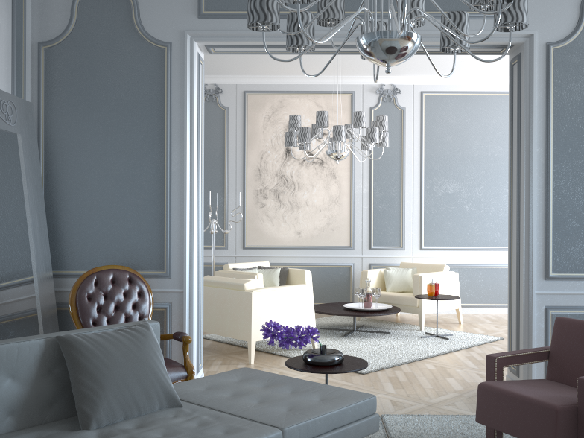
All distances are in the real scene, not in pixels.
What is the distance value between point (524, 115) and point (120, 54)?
8.22 ft

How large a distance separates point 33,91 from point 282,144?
390cm

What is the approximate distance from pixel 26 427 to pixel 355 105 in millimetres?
5941

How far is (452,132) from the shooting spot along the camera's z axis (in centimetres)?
764

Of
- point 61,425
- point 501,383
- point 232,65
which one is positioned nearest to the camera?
point 61,425

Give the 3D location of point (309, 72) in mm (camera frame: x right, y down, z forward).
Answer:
(198, -1647, 7430)

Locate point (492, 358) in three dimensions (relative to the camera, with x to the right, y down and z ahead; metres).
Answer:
(0.94, 0.66, 3.10)

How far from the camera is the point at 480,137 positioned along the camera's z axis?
7.63 metres

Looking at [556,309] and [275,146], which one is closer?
[556,309]

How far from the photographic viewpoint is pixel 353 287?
7.66 meters

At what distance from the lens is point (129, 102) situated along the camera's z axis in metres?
4.06

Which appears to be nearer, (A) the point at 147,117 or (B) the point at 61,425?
(B) the point at 61,425

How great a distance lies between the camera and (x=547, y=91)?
3995 millimetres

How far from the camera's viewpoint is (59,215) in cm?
407

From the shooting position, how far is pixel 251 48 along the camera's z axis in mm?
4207

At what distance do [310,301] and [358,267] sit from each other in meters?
2.27

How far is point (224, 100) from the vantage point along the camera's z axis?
770 cm

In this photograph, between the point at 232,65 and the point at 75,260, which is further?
the point at 232,65

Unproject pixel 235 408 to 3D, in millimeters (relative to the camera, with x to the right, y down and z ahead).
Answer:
(-219, 738, 2573)

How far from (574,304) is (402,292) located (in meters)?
3.15

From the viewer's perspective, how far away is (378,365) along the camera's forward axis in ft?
16.2

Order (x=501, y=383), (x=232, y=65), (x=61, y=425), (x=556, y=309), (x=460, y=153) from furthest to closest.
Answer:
(x=460, y=153) → (x=232, y=65) → (x=556, y=309) → (x=501, y=383) → (x=61, y=425)

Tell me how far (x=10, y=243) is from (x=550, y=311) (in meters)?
3.13
